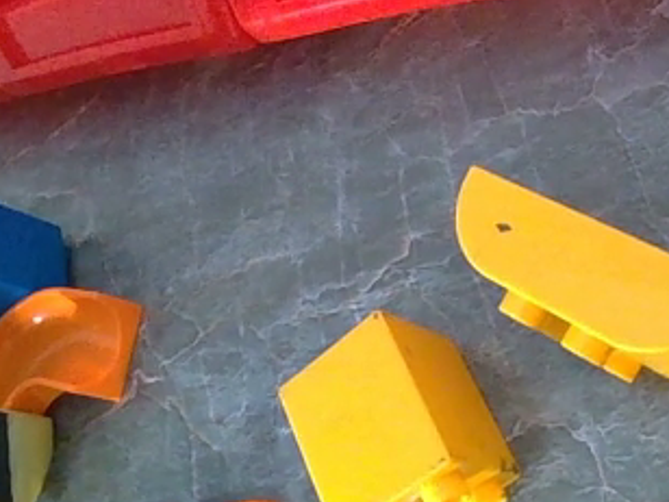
<question>I need the actual distance from point (250, 203) to point (159, 424), not the on-screen one. Give it in inches. Tell me briefly.</question>
<answer>Looks like 2.9 in.</answer>
<question>Where along the depth axis is the yellow wedge seen at (398, 427), counting from the camera in inches? Tell me briefly.</question>
<answer>Close to 6.6 in.</answer>
<question>please estimate depth for point (250, 203)
Give it in inches. Tell me briefly.</question>
<answer>Looks like 10.4 in.</answer>
<question>In this image, which is closer: point (159, 424) or point (146, 153)? Tell me briefly.</question>
<answer>The nearer one is point (159, 424).</answer>
<question>Which of point (198, 111) and point (594, 435) is at the greater distance from the camera? Tell me briefly.</question>
<answer>Point (198, 111) is further away.</answer>
